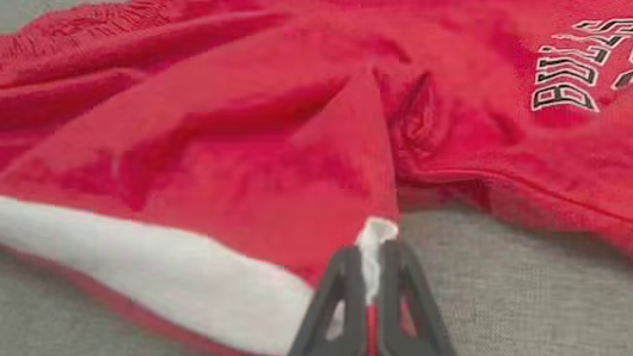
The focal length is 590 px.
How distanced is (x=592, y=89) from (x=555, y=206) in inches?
2.11

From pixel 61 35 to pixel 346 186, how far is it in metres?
0.167

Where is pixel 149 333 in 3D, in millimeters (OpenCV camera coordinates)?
(-50, 47, 181)

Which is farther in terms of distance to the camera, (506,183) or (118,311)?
(118,311)

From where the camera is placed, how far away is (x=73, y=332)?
18.9cm

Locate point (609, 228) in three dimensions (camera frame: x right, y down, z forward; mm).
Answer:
(76, 13, 148)

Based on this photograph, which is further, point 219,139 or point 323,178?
point 219,139

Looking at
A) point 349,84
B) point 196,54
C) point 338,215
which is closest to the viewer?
point 338,215

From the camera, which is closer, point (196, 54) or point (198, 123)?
point (198, 123)

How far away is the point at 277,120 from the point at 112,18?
126 millimetres

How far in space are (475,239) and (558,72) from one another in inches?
2.71

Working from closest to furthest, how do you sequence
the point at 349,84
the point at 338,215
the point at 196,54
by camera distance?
the point at 338,215
the point at 349,84
the point at 196,54

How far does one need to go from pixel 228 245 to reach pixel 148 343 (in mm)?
41

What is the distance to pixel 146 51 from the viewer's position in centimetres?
23.5

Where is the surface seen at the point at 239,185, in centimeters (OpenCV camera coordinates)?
(-2.4, 0.3, 18.6)

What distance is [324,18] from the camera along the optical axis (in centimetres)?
23.1

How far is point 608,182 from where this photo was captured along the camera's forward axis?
0.154 meters

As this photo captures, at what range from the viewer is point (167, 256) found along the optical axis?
0.531 ft

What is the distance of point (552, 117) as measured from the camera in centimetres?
18.3

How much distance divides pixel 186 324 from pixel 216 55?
0.328ft

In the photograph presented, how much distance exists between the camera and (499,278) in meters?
0.161

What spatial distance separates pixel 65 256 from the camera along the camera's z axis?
181 mm

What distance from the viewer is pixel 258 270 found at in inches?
5.94
